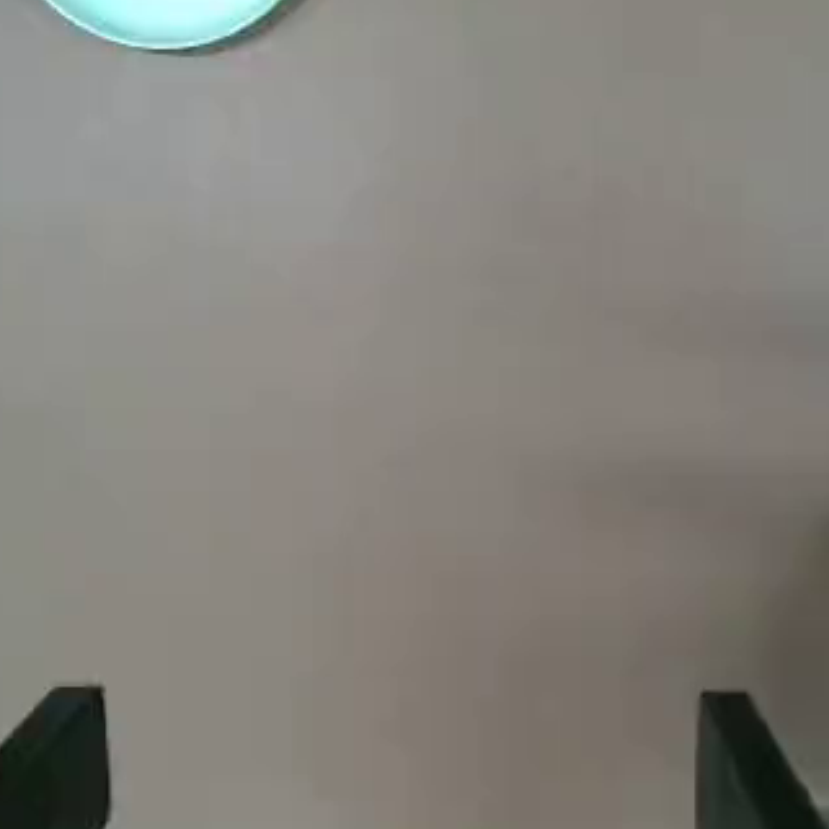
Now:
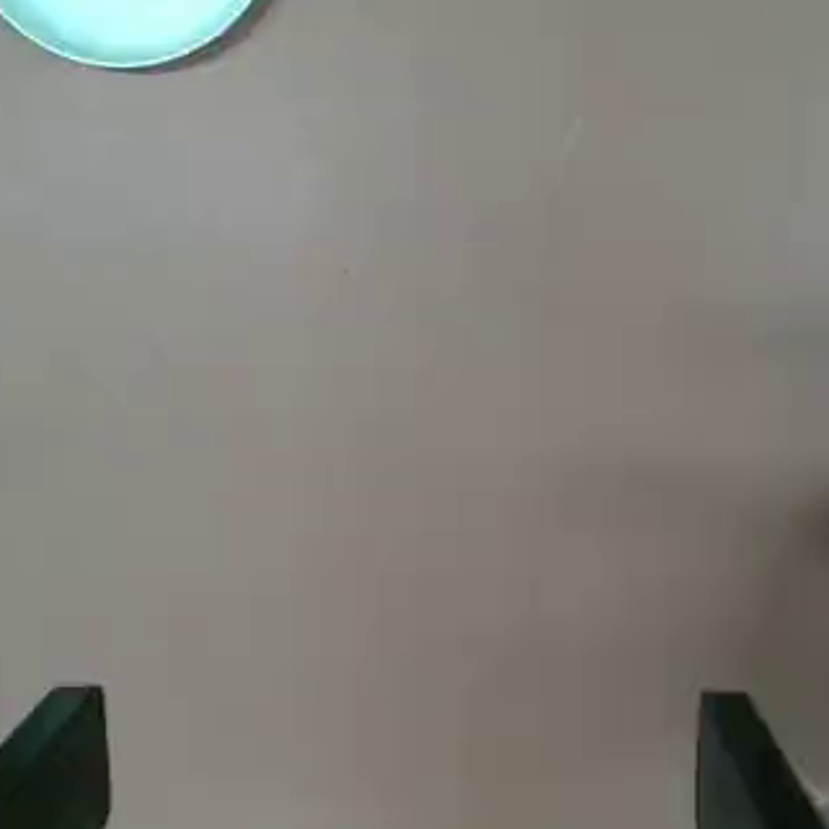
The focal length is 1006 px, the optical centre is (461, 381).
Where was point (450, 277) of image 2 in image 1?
[485, 272]
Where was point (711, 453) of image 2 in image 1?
[743, 458]
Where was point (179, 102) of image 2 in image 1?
[215, 85]
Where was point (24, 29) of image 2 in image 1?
[60, 7]
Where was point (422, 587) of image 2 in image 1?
[445, 585]
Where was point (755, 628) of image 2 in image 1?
[780, 636]
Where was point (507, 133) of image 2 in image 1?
[548, 127]
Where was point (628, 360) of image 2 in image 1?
[663, 362]
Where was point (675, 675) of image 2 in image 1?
[698, 680]
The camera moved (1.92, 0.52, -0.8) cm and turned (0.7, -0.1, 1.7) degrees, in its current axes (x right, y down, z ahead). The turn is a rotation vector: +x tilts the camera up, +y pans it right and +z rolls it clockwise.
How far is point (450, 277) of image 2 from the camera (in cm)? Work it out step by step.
Match in image 1: (485, 272)
Lens distortion: small
Corrected for the turn = (485, 272) rotated by (-0.7, 0.1, -1.7) degrees = (484, 284)
Shift in x = 484 - 450 = 34 px
Pixels from centre = 484 - 461 = 23 px
Depth = (focal length × move right - pixels from centre × move ahead) / shift = (1006 × 1.92 - 23 × (-0.8)) / 34 = (1931.52 - (-18.4)) / 34 = 1949.92 / 34 = 57.4 cm
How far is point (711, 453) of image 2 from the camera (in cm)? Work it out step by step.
Match in image 1: (743, 458)
Lens distortion: small
Corrected for the turn = (743, 458) rotated by (-0.7, 0.1, -1.7) degrees = (748, 462)
Shift in x = 748 - 711 = 37 px
Pixels from centre = 748 - 461 = 287 px
Depth = (focal length × move right - pixels from centre × move ahead) / shift = (1006 × 1.92 - 287 × (-0.8)) / 37 = (1931.52 - (-229.6)) / 37 = 2161.12 / 37 = 58.4 cm
